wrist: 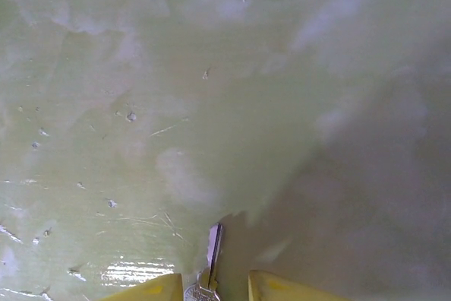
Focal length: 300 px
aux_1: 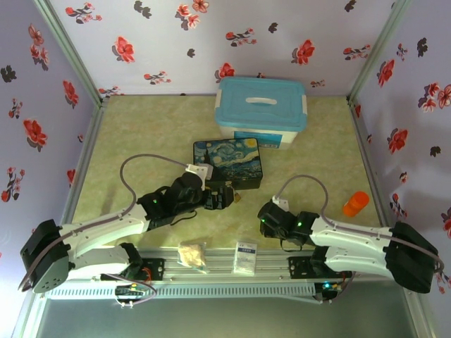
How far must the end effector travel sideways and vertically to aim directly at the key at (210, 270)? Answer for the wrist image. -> Left by 0.2 cm, up by 0.1 cm
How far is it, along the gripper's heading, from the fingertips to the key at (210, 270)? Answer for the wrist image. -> Approx. 0.6 cm
